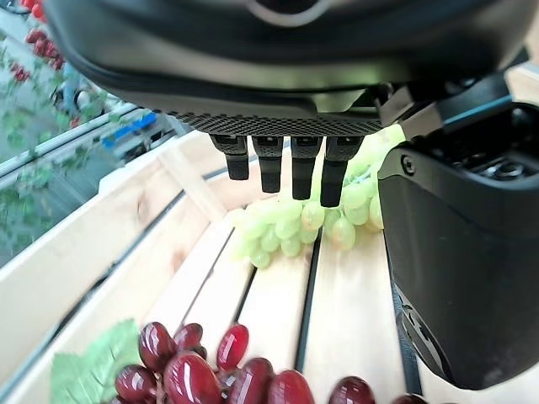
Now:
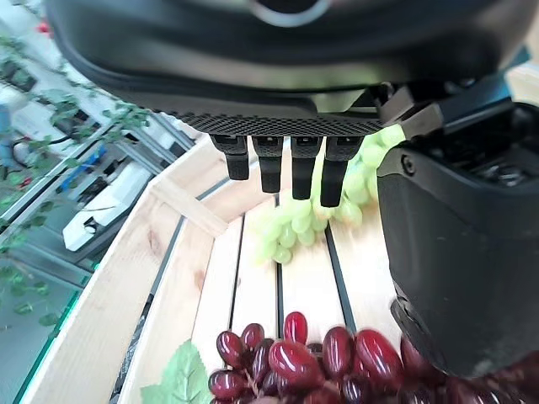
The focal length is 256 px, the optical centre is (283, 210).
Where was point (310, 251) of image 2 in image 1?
[290, 263]
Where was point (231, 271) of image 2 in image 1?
[209, 261]
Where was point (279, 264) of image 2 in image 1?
[255, 268]
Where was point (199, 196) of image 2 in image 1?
[205, 175]
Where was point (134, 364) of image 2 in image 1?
[72, 323]
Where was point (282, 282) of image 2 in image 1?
[250, 288]
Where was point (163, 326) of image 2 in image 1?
[120, 294]
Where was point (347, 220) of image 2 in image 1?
[337, 239]
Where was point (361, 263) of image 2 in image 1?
[336, 293]
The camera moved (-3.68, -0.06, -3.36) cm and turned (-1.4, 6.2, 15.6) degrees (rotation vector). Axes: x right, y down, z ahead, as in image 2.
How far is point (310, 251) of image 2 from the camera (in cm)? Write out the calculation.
Same point in image 1: (290, 263)
Lens distortion: small
With the camera's turn undone = (290, 263) rotated by (1.4, -6.2, -15.6) degrees = (276, 257)
Disparity in x = 276 - 310 = -34 px
Pixels from centre = 276 - 283 = -7 px
Depth = (focal length * move right - pixels from centre * move ahead) / disparity = (256 * (-3.68) - (-7) * (-3.36)) / (-34) = (-942.08 - 23.52) / (-34) = -965.6 / (-34) = 28.4 cm
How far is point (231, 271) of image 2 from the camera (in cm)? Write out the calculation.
Same point in image 1: (209, 261)
Lens distortion: small
With the camera's turn undone = (209, 261) rotated by (1.4, -6.2, -15.6) degrees = (195, 279)
Disparity in x = 195 - 231 = -36 px
Pixels from centre = 195 - 283 = -88 px
Depth = (focal length * move right - pixels from centre * move ahead) / disparity = (256 * (-3.68) - (-88) * (-3.36)) / (-36) = (-942.08 - 295.68) / (-36) = -1237.76 / (-36) = 34.4 cm
